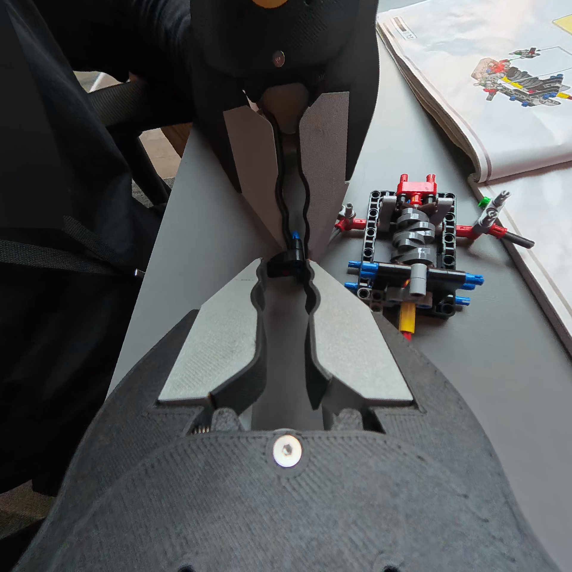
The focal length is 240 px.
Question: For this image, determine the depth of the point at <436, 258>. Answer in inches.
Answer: 6.3 in

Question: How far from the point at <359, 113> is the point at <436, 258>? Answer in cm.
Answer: 10.0 cm

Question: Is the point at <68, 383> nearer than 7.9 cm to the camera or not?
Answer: no

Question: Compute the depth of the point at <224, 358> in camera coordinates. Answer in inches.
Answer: 3.0 in

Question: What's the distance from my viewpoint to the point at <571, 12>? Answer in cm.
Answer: 21.6 cm

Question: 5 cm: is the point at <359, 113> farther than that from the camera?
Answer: yes

